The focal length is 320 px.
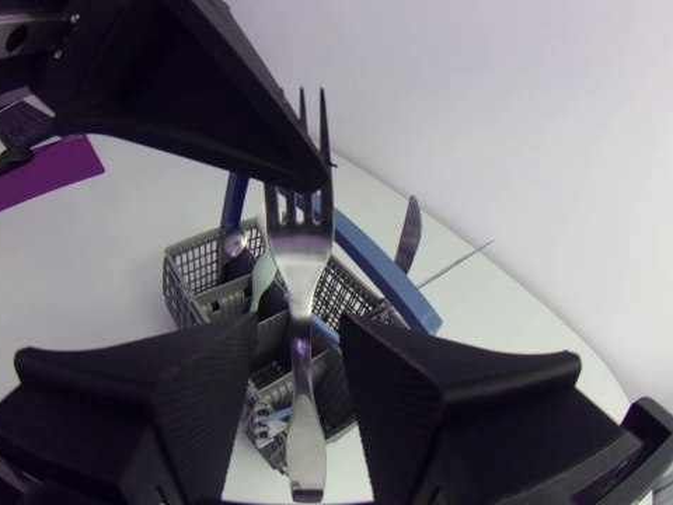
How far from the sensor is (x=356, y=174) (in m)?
0.752

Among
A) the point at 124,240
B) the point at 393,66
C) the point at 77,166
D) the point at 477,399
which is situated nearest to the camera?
the point at 477,399

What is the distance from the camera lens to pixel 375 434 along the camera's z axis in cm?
6.9

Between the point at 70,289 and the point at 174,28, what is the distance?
40.8 centimetres

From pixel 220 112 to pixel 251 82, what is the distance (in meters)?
0.015

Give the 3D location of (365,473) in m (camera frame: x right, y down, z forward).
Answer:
(0.036, 0.230, 0.273)

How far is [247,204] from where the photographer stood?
54.9 cm

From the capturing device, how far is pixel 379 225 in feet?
2.018

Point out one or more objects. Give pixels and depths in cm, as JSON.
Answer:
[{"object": "upright fork", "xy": [293, 240], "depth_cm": 10.9}]

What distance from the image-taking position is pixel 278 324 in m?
0.271

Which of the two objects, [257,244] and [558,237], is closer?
[257,244]

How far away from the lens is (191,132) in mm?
80

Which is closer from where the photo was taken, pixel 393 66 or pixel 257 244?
pixel 257 244

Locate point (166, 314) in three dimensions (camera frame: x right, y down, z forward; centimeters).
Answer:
(-20.3, 7.8, 34.1)

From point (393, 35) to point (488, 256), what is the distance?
53.7 centimetres

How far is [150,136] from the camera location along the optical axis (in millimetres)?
73

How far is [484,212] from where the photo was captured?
0.634m

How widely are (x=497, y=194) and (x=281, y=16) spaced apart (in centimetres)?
76.9
